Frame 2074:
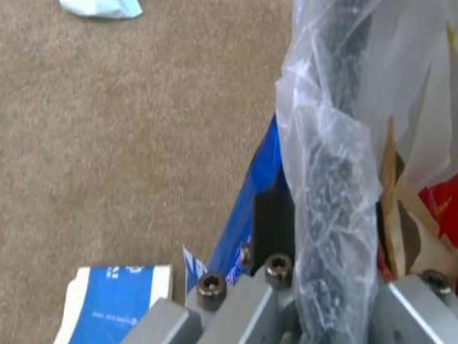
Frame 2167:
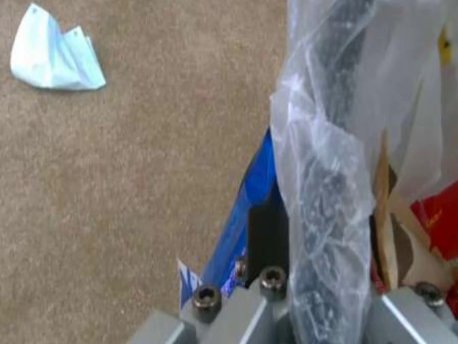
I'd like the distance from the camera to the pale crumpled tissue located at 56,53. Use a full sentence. In this image, the depth of the pale crumpled tissue located at 56,53 is roughly 520mm.
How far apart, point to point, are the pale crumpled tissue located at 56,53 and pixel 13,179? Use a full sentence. A string stretched from the pale crumpled tissue located at 56,53 to pixel 13,179 would measure 150mm.
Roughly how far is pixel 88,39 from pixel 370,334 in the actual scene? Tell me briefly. A string stretched from pixel 88,39 to pixel 370,334 would measure 586mm.
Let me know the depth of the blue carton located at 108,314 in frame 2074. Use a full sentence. As far as I can tell, the blue carton located at 108,314 in frame 2074 is 409mm from the camera.
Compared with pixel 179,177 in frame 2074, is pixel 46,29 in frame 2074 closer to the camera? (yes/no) no
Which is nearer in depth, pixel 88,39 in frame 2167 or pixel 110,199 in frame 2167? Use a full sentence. Looking at pixel 88,39 in frame 2167 and pixel 110,199 in frame 2167, the camera sits closer to pixel 110,199 in frame 2167.
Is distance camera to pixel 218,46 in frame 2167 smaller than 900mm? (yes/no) yes
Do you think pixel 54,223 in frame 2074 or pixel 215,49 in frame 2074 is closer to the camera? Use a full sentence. Checking pixel 54,223 in frame 2074 against pixel 215,49 in frame 2074, the one with less depth is pixel 54,223 in frame 2074.
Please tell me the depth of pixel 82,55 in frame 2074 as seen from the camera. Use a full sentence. The distance from the camera to pixel 82,55 in frame 2074 is 568mm.
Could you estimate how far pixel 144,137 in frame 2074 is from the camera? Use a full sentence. The camera's distance to pixel 144,137 in frame 2074 comes out to 516mm.
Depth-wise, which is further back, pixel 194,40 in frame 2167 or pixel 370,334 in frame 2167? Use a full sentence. Looking at pixel 194,40 in frame 2167 and pixel 370,334 in frame 2167, the one further back is pixel 194,40 in frame 2167.
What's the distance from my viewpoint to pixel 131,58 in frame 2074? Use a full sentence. The range from the camera to pixel 131,58 in frame 2074 is 569mm.
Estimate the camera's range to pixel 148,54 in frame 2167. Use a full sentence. Seen from the camera, pixel 148,54 in frame 2167 lies at a depth of 586mm.
